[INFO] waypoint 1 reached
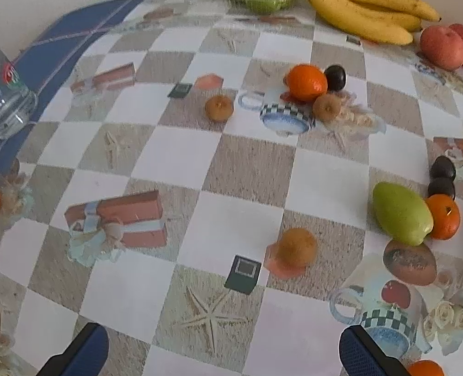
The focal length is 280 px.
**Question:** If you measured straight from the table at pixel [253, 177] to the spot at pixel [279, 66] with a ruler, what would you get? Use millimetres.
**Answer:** 155mm

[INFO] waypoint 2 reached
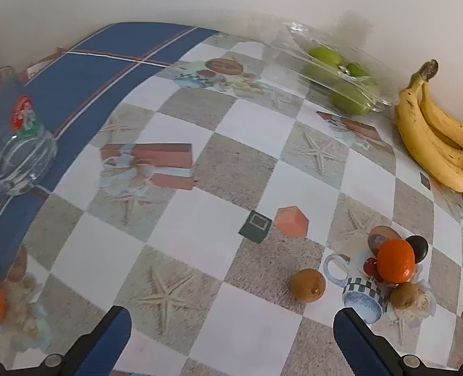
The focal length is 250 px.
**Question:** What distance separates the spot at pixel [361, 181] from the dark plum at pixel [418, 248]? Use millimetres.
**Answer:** 91mm

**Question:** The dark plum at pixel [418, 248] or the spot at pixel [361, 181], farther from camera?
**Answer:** the spot at pixel [361, 181]

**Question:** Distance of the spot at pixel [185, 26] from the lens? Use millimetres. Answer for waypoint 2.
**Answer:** 402mm

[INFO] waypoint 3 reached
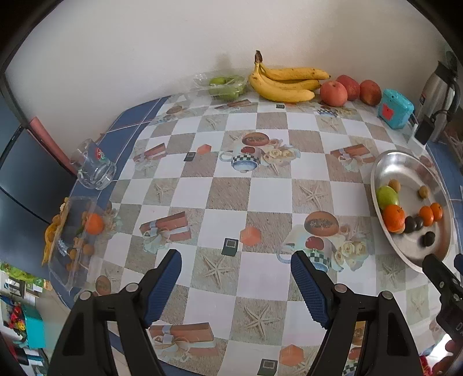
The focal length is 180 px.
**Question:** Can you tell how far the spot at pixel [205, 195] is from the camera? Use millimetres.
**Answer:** 293mm

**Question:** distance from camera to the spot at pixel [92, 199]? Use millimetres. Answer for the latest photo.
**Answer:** 254mm

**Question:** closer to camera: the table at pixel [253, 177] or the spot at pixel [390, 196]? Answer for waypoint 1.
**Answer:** the spot at pixel [390, 196]

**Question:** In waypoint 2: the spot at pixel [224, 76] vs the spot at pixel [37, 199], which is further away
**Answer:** the spot at pixel [224, 76]

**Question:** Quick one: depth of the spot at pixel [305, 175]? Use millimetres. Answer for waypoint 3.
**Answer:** 277mm

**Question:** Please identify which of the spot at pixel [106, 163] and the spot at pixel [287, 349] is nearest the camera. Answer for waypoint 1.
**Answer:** the spot at pixel [287, 349]

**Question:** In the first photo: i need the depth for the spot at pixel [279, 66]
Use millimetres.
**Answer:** 299mm

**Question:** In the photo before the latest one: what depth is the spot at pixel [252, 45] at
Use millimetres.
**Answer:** 367mm

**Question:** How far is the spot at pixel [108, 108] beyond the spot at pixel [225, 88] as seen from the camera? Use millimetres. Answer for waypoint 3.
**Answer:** 202mm

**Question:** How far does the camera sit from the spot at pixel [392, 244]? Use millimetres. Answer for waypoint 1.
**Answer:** 193mm

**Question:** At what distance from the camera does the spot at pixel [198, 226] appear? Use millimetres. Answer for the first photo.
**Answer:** 209mm

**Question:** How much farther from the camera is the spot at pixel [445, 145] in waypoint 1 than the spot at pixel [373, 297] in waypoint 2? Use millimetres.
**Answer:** 63mm

